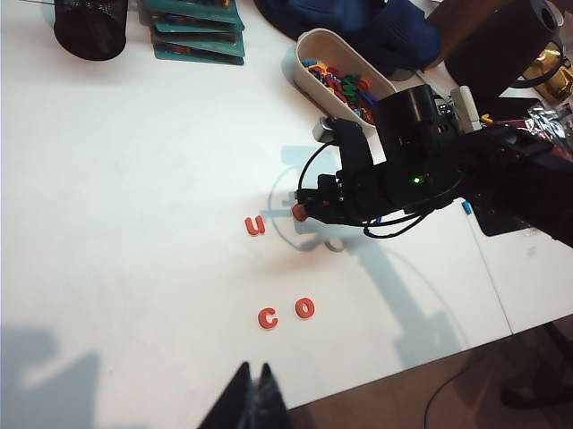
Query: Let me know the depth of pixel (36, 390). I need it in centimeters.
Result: 37.1 centimeters from the camera.
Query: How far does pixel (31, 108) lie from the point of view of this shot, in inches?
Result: Somewhere near 18.4 inches.
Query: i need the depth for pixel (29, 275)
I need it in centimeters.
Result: Around 40.4 centimeters.
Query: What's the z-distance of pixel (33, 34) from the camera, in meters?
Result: It's about 0.500 meters away.
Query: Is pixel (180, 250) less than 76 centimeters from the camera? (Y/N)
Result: Y
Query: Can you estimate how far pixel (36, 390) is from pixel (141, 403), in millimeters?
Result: 94 millimeters or so.
